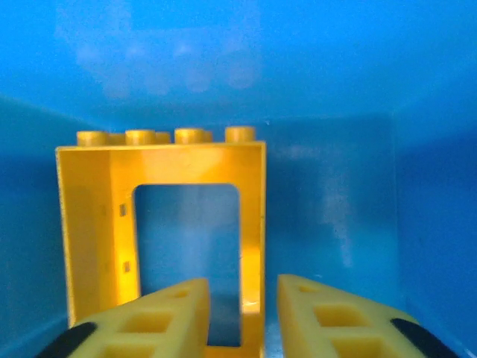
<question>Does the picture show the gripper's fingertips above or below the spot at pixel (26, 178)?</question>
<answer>Below</answer>
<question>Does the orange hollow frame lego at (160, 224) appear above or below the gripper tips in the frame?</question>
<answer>Above</answer>
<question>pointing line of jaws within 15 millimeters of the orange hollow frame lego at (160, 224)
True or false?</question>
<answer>False</answer>
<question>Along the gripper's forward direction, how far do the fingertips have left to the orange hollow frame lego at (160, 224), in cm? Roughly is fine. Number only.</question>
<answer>4</answer>
